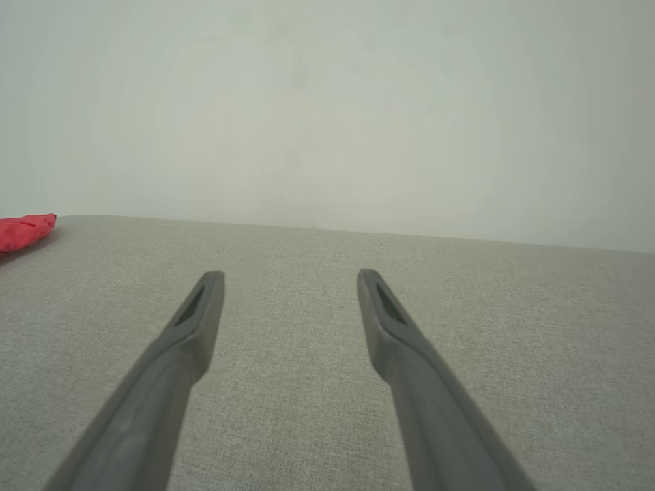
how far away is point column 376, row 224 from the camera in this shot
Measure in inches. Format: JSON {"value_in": 22.9}
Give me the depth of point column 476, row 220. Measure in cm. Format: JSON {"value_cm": 54.0}
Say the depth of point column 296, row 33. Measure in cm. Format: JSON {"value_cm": 49.7}
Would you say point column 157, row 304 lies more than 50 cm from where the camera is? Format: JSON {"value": false}
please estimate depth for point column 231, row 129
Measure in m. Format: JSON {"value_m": 0.575}
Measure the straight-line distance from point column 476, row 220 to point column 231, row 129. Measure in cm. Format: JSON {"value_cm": 42.5}
